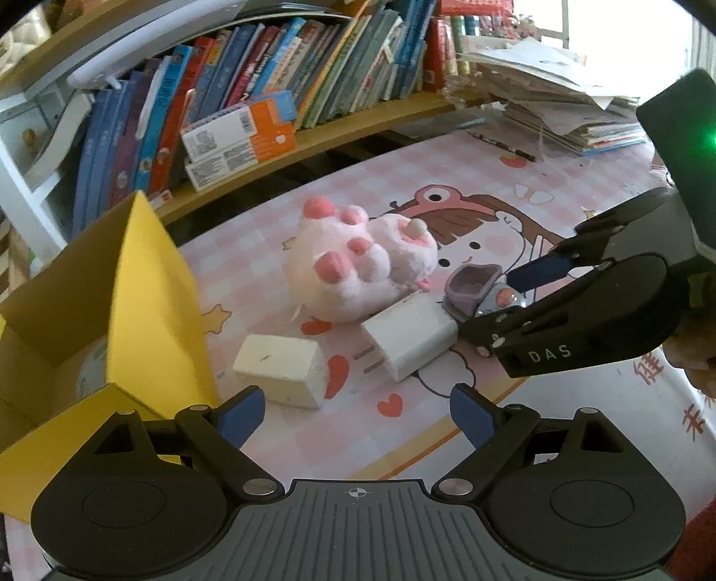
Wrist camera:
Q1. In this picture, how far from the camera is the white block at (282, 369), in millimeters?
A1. 190

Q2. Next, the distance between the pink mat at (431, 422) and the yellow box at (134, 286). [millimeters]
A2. 200

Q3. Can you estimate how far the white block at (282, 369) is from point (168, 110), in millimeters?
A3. 383

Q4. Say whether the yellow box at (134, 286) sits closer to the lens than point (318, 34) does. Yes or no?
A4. Yes.

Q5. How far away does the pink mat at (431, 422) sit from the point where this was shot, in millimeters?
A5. 196

